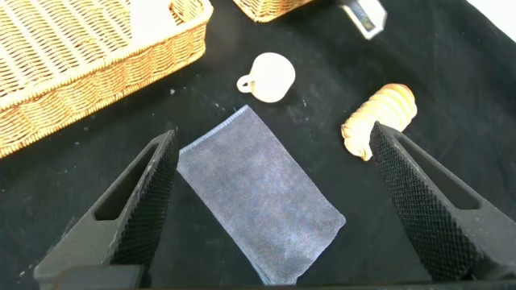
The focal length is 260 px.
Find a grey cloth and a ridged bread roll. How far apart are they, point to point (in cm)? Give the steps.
Grey cloth: at (271, 209), depth ≈ 27.9 cm
Ridged bread roll: at (389, 108), depth ≈ 35.3 cm
Offset in the image plane ≈ 20.4 cm
Depth offset = 35.3 - 27.9 = 7.4 cm
Distance = √(offset in the image plane² + depth offset²) = √(20.4² + 7.4²) = 21.7 cm
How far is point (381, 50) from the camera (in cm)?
45.1
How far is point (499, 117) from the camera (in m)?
0.46
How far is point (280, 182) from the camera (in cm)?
29.5
